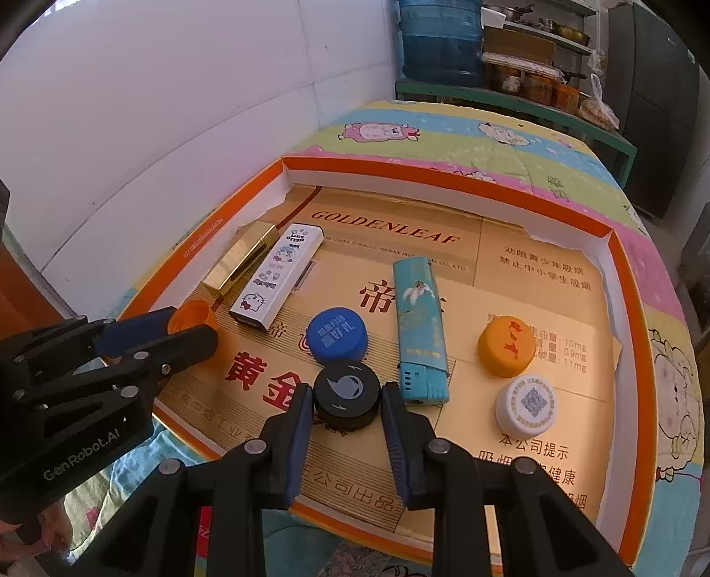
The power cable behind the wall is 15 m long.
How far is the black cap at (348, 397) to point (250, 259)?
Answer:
11.2 centimeters.
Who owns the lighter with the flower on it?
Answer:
I can't tell from the photo.
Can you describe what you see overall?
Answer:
A shallow cardboard tray with an orange rim sits on a colorful cartoon-print cloth, holding several bottle caps and a few lighter-like items. Black gripper jaws reach in from the bottom, and another black gripper is at the left. In the background are a large blue water jug and some containers on a green table.
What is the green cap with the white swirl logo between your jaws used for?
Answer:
That cap is black, not green.
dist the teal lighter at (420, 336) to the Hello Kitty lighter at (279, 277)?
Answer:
8.8 centimeters.
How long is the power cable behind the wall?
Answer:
15 m
